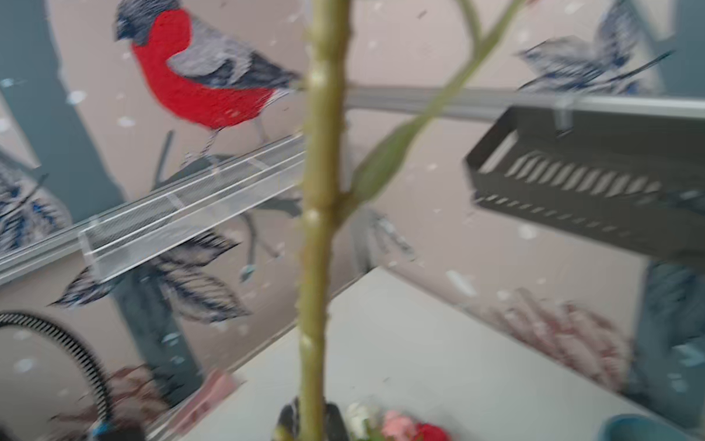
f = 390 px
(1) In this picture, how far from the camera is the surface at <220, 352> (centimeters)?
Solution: 84 cm
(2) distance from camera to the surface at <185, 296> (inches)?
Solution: 30 in
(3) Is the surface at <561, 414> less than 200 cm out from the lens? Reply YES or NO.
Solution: YES
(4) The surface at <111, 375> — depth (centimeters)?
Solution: 70 cm
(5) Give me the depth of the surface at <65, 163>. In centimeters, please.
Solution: 56 cm
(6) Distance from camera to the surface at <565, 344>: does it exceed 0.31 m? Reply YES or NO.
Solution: YES
